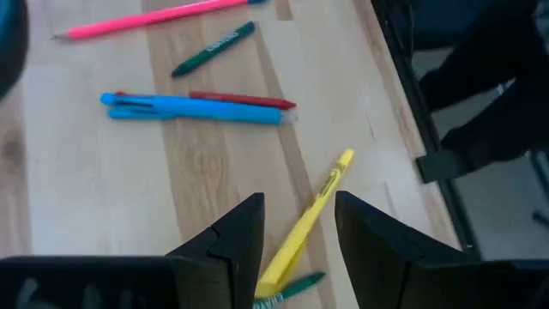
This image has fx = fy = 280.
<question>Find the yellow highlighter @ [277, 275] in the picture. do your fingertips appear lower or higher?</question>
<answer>The fingertips are higher in the picture.</answer>
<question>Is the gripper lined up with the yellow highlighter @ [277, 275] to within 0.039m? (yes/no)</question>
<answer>No</answer>
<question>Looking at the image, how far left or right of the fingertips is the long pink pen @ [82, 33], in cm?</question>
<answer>Close to 15.9cm to the left.</answer>
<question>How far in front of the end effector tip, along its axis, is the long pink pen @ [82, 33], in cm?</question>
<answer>13.3cm more.</answer>
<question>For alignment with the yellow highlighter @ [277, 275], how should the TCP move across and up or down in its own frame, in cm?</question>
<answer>It's 0.9cm to the left and 9.0cm down.</answer>
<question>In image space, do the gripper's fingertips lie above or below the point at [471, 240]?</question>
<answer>The gripper's fingertips appear above the point at [471, 240] in the shot.</answer>
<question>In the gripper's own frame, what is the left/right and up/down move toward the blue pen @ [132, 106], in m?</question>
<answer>The gripper should go 0.115m to the left and 0.021m up.</answer>
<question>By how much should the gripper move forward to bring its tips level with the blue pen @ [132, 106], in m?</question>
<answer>Roughly 0.104m ahead of the tips.</answer>
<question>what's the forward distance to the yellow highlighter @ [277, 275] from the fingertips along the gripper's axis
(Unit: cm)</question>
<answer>5.9cm ahead.</answer>
